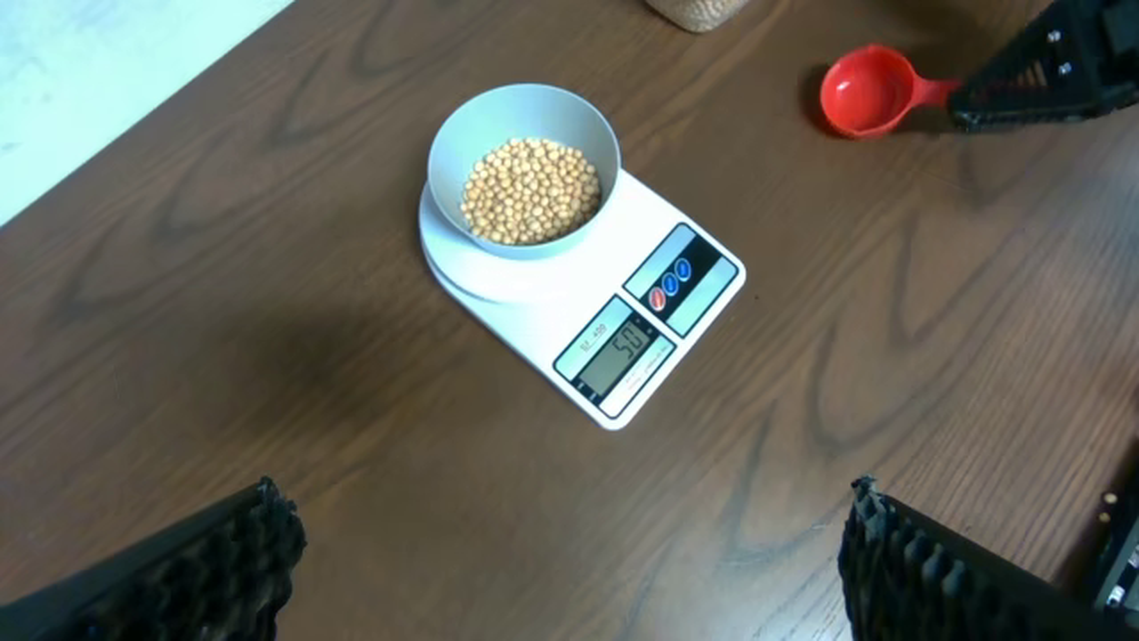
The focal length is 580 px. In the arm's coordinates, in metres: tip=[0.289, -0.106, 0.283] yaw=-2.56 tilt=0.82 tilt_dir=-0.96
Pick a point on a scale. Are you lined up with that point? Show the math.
Scale: at (602, 310)
Where the gripper would land if lowered vertically: (582, 536)
Error right in the image ≈ 0.013 m
Error up in the image ≈ 0.146 m
Image right, in the arm's axes = (cos(yaw), sin(yaw)) = (cos(-2.56), sin(-2.56)) = (-0.836, -0.549)
Image up, in the arm's axes = (-sin(yaw), cos(yaw)) = (0.549, -0.836)
Move = error right × image right + error up × image up = 0.013 × (-0.836, -0.549) + 0.146 × (0.549, -0.836) = (0.069, -0.129) m
New position = tip + move = (0.289, -0.106) + (0.069, -0.129) = (0.358, -0.235) m
Distance to move = √(0.069² + (-0.129)²) = 0.146 m
Lined up (within 0.02 m)? 0.146 ≥ 0.02, so no
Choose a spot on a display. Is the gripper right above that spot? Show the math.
Display: at (627, 346)
Where the gripper would land if lowered vertically: (582, 536)
Error right in the image ≈ 0.030 m
Error up in the image ≈ 0.122 m
Image right, in the arm's axes = (cos(yaw), sin(yaw)) = (cos(-2.56), sin(-2.56)) = (-0.836, -0.549)
Image up, in the arm's axes = (-sin(yaw), cos(yaw)) = (0.549, -0.836)
Move = error right × image right + error up × image up = 0.030 × (-0.836, -0.549) + 0.122 × (0.549, -0.836) = (0.042, -0.118) m
New position = tip + move = (0.289, -0.106) + (0.042, -0.118) = (0.331, -0.224) m
Distance to move = √(0.042² + (-0.118)²) = 0.125 m
Lined up (within 0.02 m)? 0.125 ≥ 0.02, so no
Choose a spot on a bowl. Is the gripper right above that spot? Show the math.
Bowl: at (520, 109)
Where the gripper would land if lowered vertically: (582, 536)
Error right in the image ≈ -0.043 m
Error up in the image ≈ 0.272 m
Image right, in the arm's axes = (cos(yaw), sin(yaw)) = (cos(-2.56), sin(-2.56)) = (-0.836, -0.549)
Image up, in the arm's axes = (-sin(yaw), cos(yaw)) = (0.549, -0.836)
Move = error right × image right + error up × image up = -0.043 × (-0.836, -0.549) + 0.272 × (0.549, -0.836) = (0.185, -0.204) m
New position = tip + move = (0.289, -0.106) + (0.185, -0.204) = (0.474, -0.310) m
Distance to move = √(0.185² + (-0.204)²) = 0.275 m
Lined up (within 0.02 m)? 0.275 ≥ 0.02, so no
